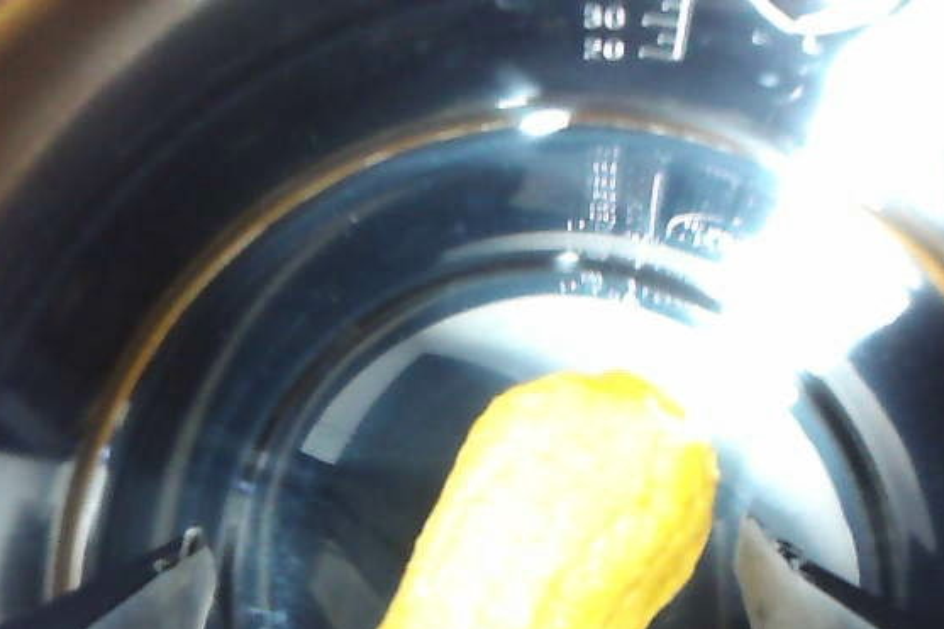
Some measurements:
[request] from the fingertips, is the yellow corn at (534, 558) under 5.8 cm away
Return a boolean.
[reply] True
